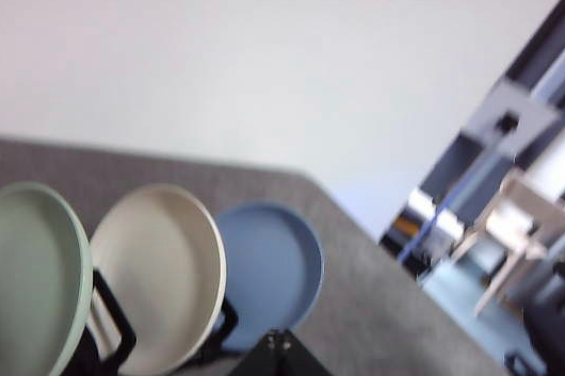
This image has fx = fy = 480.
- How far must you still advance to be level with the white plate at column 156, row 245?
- about 0.382 metres
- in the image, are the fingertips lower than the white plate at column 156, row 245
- yes
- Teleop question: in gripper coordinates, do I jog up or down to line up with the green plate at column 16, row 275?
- down
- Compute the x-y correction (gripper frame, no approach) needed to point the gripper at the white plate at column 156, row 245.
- left by 0.134 metres; down by 0.110 metres
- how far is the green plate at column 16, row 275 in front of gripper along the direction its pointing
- about 0.283 metres
